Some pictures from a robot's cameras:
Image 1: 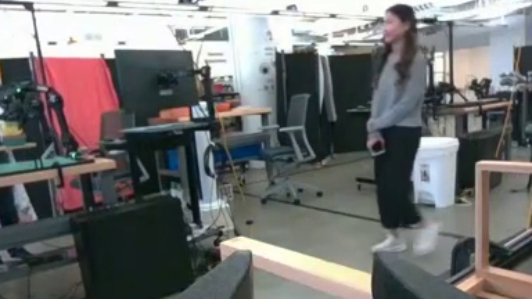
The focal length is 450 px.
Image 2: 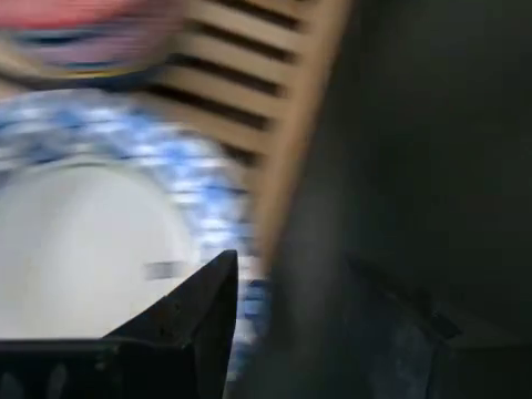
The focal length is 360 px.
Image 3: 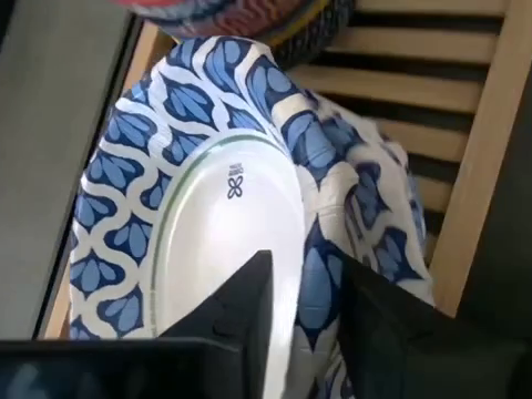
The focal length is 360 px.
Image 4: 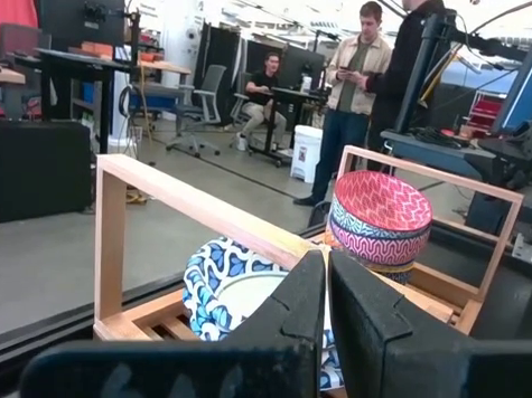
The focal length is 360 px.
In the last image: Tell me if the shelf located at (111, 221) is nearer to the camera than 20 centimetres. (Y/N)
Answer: N
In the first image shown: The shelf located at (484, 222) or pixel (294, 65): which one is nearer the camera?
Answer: The shelf located at (484, 222)
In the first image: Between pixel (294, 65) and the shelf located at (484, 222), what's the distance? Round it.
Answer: 437 centimetres
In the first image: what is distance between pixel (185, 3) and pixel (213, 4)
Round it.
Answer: 28 centimetres
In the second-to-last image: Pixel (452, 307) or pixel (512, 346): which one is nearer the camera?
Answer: Pixel (512, 346)
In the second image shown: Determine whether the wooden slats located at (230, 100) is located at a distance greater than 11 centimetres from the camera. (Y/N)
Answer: Y
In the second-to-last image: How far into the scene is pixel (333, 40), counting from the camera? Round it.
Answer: 22 centimetres
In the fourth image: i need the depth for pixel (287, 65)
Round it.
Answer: 434 centimetres
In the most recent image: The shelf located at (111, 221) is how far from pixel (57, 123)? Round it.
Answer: 245 centimetres
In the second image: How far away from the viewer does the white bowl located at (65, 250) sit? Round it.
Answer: 22 centimetres
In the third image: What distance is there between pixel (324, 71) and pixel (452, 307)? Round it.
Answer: 15 centimetres
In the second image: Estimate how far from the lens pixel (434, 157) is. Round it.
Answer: 26 centimetres
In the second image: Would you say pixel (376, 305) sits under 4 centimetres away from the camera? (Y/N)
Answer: N
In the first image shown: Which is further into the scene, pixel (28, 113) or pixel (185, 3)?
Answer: Pixel (185, 3)
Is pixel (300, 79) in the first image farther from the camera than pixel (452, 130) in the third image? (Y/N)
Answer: Y
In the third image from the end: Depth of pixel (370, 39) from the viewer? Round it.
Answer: 27 centimetres
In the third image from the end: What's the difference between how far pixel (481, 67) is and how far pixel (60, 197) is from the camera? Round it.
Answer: 7 centimetres
